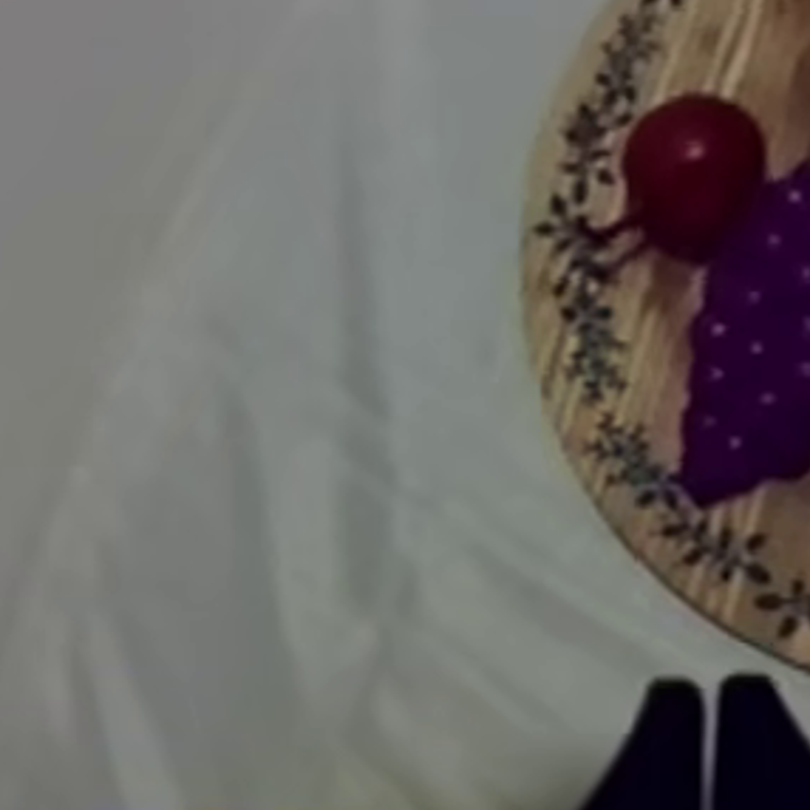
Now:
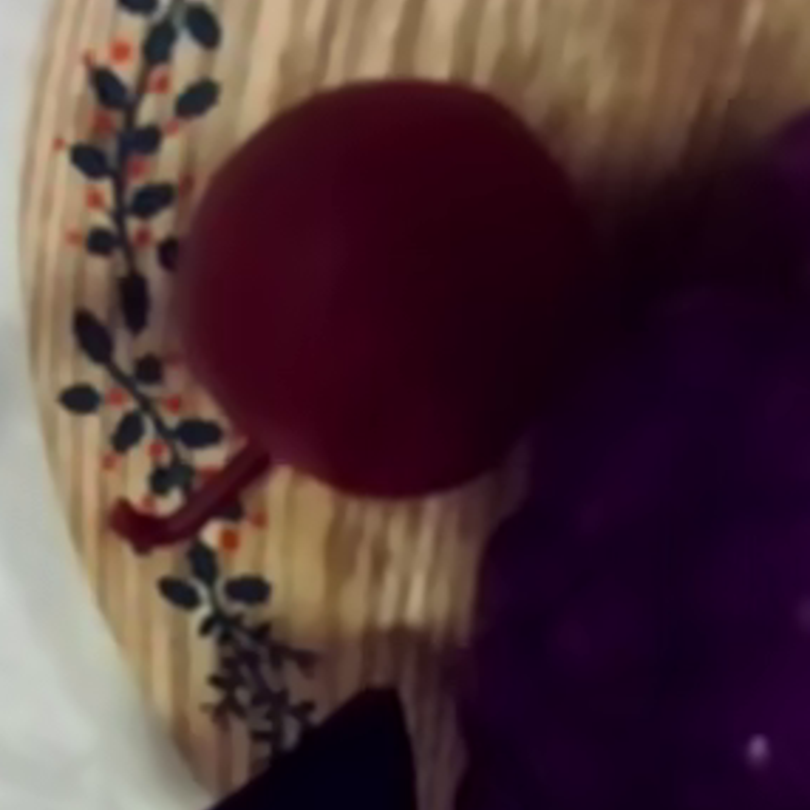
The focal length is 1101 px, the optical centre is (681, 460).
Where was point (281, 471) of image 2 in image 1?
[632, 263]
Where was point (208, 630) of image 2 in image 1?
[578, 331]
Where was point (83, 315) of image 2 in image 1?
[556, 196]
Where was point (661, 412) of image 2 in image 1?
[780, 182]
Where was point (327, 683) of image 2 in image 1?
[628, 357]
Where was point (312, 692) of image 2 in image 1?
[620, 360]
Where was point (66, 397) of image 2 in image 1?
[538, 228]
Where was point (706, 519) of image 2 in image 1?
[789, 203]
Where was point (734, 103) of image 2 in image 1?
out of view
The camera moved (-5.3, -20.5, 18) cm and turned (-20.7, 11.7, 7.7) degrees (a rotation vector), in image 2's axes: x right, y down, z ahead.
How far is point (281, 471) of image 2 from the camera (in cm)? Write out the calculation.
In image 1: (632, 263)
Lens distortion: too large to triangulate
Depth by eye ≈ 16.2 cm
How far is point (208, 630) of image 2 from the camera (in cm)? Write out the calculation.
In image 1: (578, 331)
Lens distortion: too large to triangulate
Depth by eye ≈ 17.0 cm
